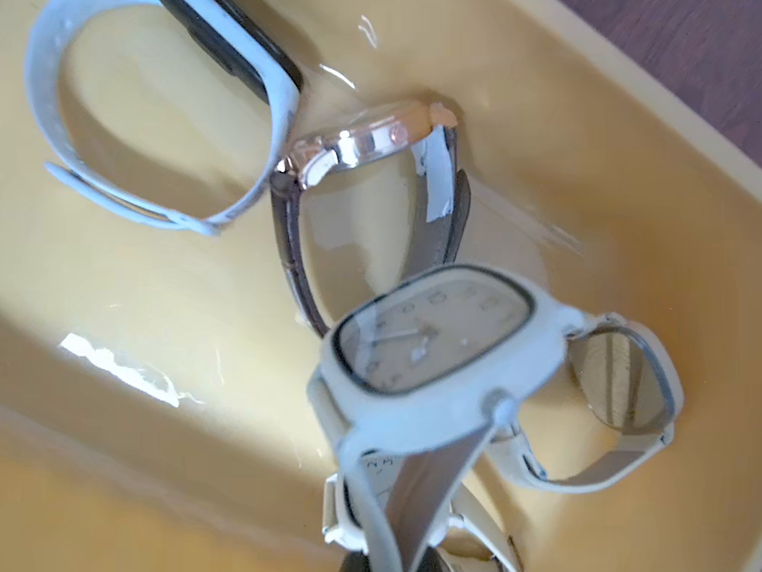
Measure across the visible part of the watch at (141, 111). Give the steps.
True size ~ 6.4 cm
Edges: (70, 186), (240, 9)
Apparent size = sqrt((240 - 70)**2 + (186 - 9)**2) = 245 px
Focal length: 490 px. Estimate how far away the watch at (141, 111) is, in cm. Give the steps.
Distance = focal length * true size / apparent size = 490 * 6.4 / 245 = 12.8 cm
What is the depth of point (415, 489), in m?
0.083
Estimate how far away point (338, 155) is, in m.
0.139
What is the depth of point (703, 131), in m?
0.105
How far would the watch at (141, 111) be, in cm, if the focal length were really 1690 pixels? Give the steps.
Distance = focal length * true size / apparent size = 1690 * 6.4 / 245 = 44.1 cm
